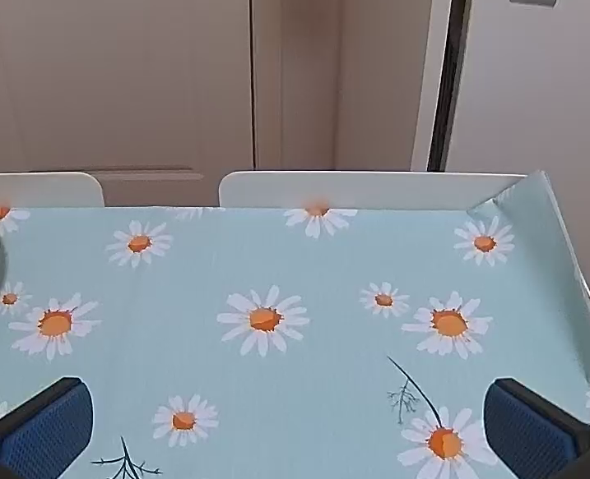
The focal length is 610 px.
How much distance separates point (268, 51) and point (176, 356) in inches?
41.62

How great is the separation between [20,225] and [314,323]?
0.279m

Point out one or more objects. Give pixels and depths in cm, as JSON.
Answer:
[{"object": "daisy tablecloth", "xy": [276, 260], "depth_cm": 48.3}]

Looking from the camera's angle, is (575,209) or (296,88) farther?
(296,88)

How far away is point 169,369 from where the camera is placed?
398 mm

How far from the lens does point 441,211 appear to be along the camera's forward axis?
533 millimetres

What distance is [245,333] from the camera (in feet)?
1.397

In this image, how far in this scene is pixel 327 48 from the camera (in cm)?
133.6

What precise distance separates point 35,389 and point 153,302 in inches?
4.35

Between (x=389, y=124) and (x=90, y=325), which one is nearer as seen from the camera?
(x=90, y=325)

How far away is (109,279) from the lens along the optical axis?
1.517ft

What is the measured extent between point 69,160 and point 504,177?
4.159 ft

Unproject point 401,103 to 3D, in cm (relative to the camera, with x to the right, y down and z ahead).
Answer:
(11.4, -14.5, 63.7)

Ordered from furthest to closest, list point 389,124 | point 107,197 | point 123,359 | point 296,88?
1. point 107,197
2. point 296,88
3. point 389,124
4. point 123,359

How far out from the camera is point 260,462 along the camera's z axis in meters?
0.345

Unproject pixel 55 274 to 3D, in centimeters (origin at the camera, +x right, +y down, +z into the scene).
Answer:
(-19.2, 2.8, 46.5)

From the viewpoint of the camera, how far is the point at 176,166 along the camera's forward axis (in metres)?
1.532

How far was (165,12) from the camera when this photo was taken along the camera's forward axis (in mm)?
1272
